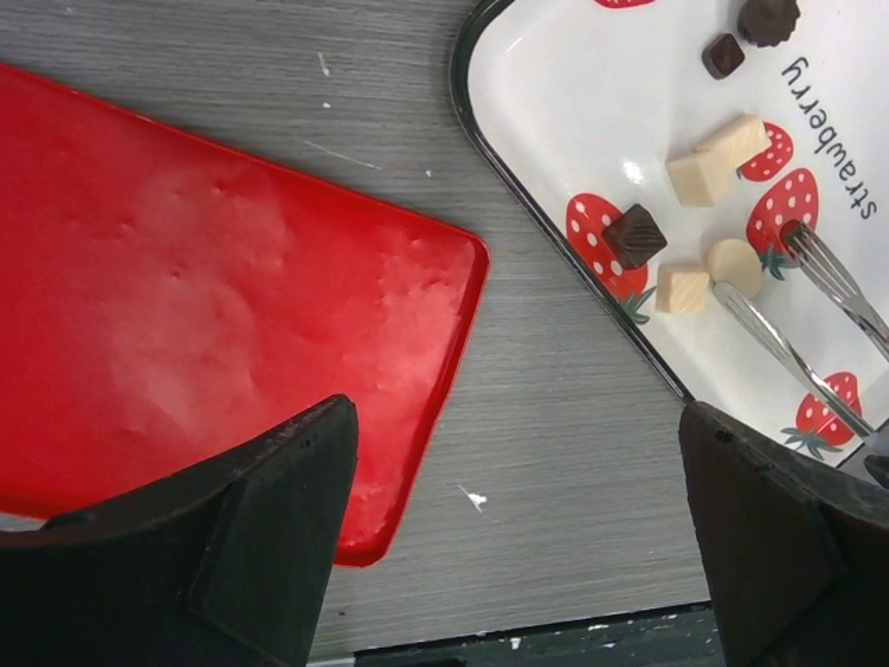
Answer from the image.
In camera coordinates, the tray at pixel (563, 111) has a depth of 11.9in.
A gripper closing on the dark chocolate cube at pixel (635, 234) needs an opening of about 1.0in.
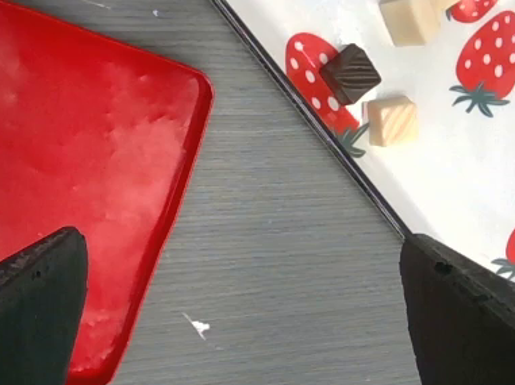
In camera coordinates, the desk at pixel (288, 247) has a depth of 14.3in.
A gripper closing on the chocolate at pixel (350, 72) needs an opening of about 1.0in.
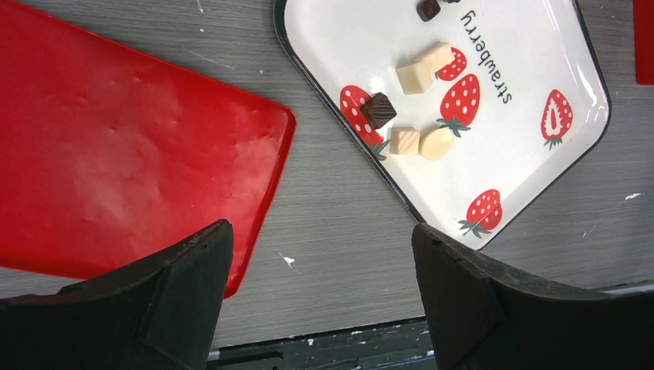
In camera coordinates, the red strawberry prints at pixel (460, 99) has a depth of 13.7in.
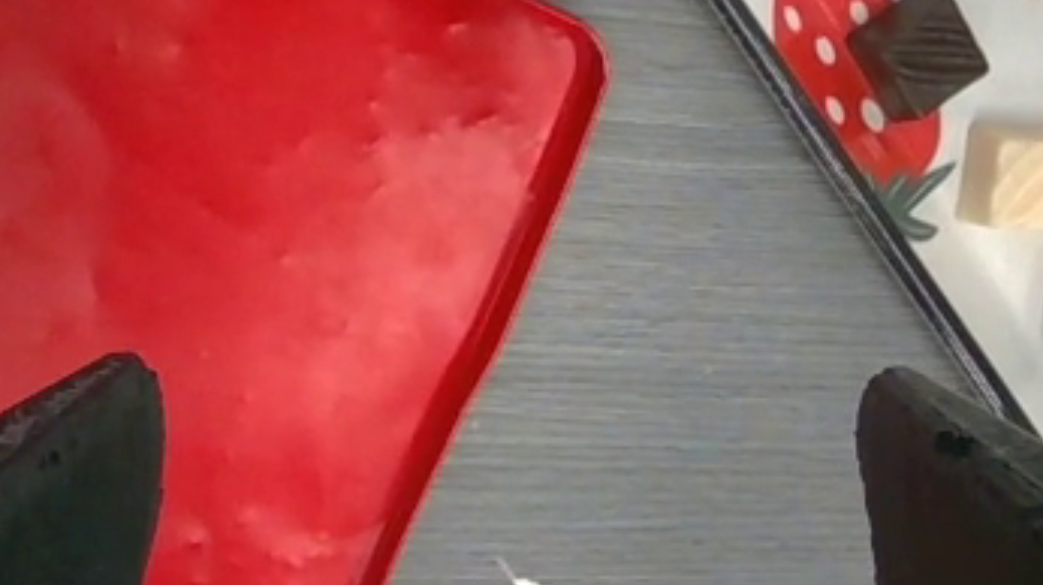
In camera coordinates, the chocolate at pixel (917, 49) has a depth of 12.6in.
